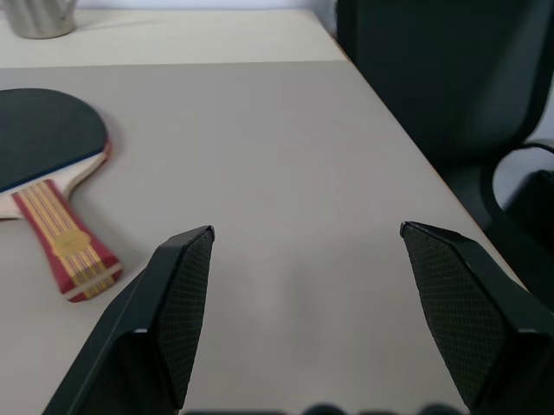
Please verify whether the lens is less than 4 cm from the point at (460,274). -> No
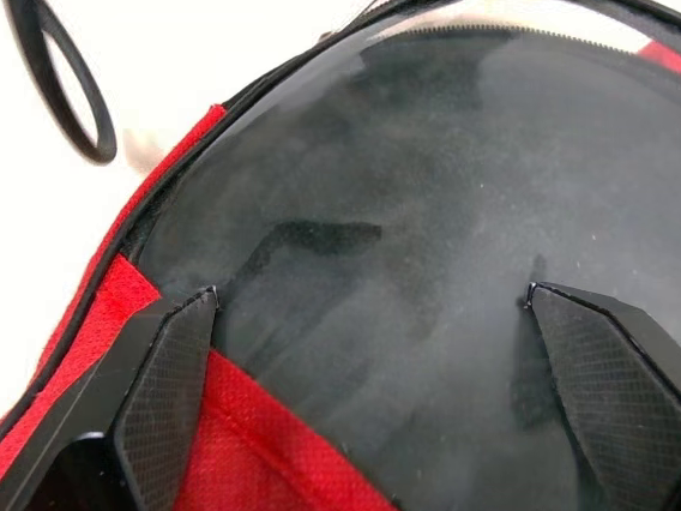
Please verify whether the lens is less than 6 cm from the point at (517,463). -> No
